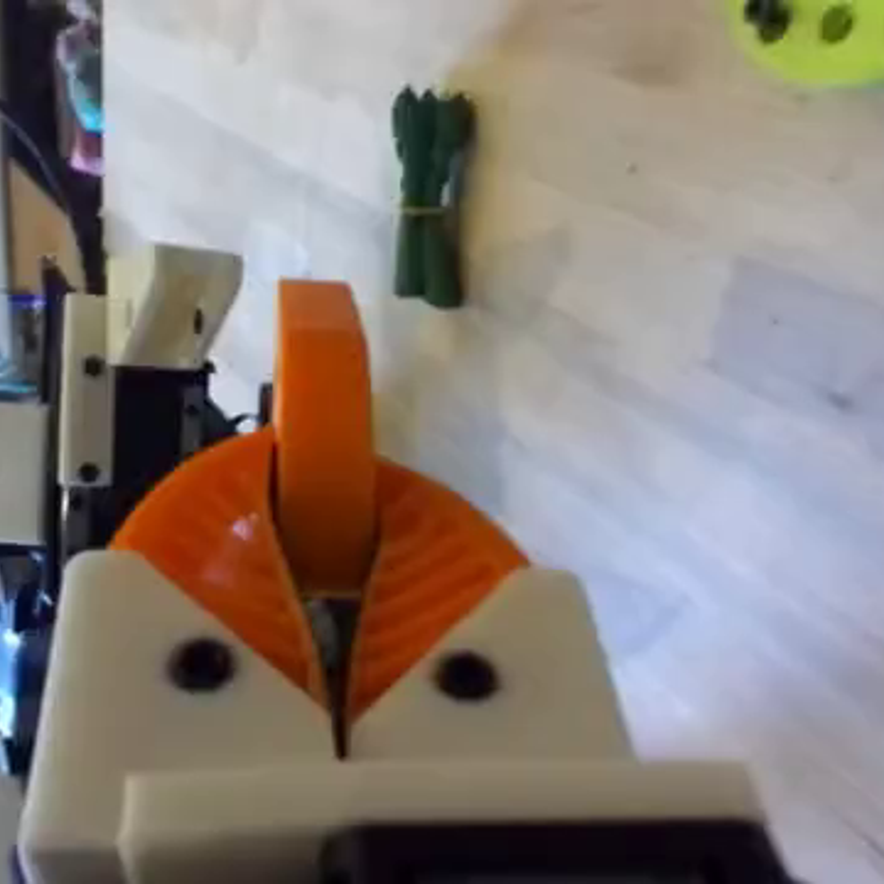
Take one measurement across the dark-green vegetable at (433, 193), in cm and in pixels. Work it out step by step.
True size ≈ 9.5 cm
Opposite edges: (433, 92), (433, 305)
Size in the image = 305 − 92 = 213 px
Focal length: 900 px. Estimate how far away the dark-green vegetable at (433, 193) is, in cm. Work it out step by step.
Depth = focal length × true size / size in the image = 900 × 9.5 / 213 = 40.1 cm
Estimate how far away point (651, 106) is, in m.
0.315
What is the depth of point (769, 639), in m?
0.300
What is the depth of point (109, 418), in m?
0.334
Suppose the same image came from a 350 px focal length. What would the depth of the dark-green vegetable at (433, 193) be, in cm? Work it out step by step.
Depth = focal length × true size / size in the image = 350 × 9.5 / 213 = 15.6 cm
